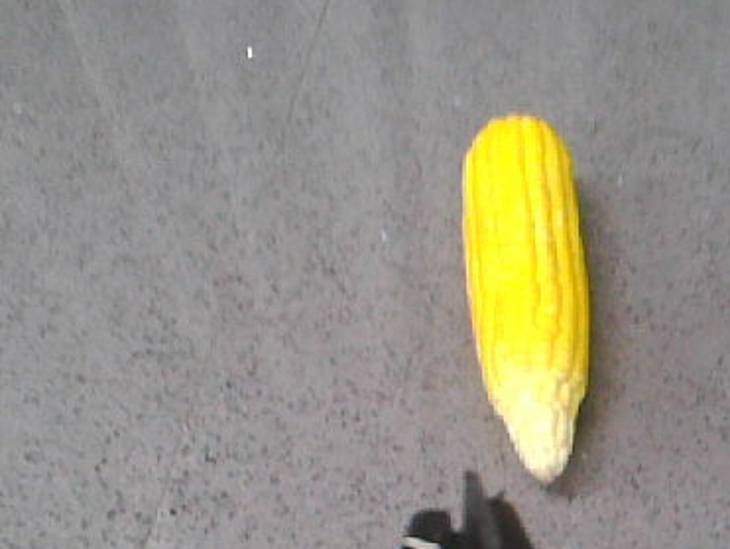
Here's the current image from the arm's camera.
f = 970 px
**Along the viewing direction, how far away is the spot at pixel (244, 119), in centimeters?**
about 54.1cm

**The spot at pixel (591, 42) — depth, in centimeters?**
about 56.9cm

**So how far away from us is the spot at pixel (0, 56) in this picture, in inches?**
about 24.0in

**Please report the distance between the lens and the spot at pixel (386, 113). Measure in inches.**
about 21.0in

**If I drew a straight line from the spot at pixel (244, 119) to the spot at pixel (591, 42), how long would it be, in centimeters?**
about 20.7cm

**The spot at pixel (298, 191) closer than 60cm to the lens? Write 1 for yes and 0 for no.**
1

